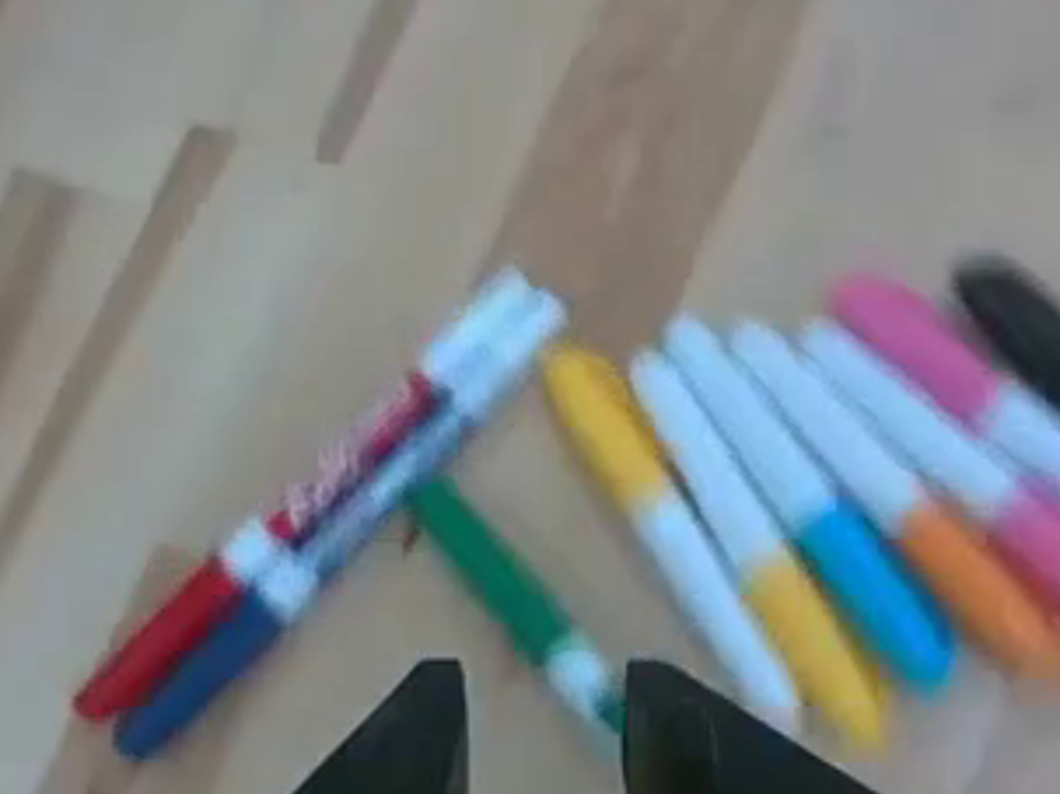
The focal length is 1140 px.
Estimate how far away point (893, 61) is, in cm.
24.5
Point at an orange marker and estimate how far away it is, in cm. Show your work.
Pixel: (1002, 617)
Endpoints: (735, 331), (1056, 672)
Size in the image = √((1056 - 735)² + (672 - 331)²) = 468 px
Physical size ≈ 8.9 cm
Distance from the camera = focal length × physical size / size in the image = 1140 × 8.9 / 468 = 21.7 cm
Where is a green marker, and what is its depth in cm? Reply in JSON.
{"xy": [467, 536], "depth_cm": 23.6}
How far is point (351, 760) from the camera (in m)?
0.083
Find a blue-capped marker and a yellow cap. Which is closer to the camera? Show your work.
Blue-capped marker: at (900, 624), depth ≈ 20.9 cm
Yellow cap: at (589, 393), depth ≈ 23.7 cm
Compare the depths: 20.9 < 23.7
Closer: blue-capped marker
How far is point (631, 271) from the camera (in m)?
0.249
